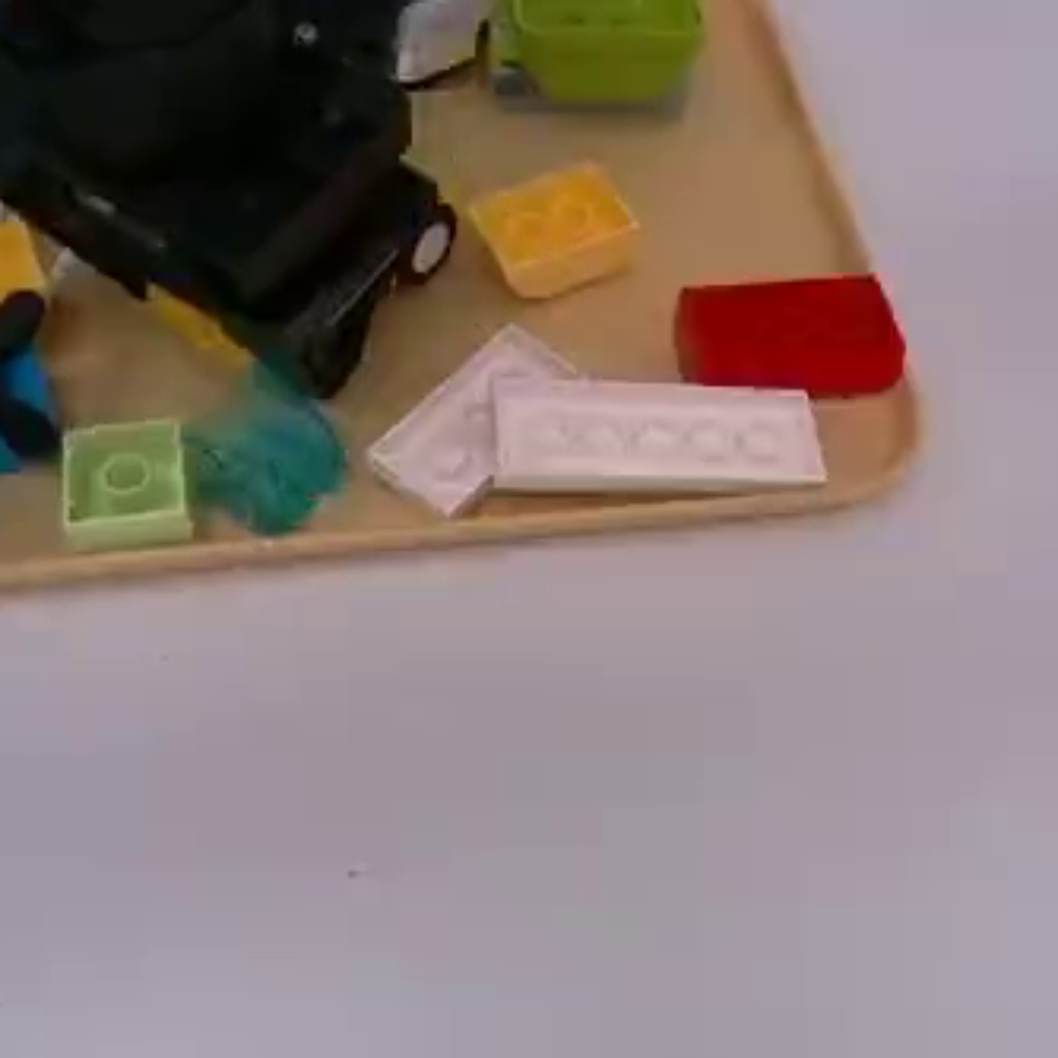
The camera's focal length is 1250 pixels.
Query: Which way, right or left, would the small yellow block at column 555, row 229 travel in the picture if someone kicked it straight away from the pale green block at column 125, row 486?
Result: right
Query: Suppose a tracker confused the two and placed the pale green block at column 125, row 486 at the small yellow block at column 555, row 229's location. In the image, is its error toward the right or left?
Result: right
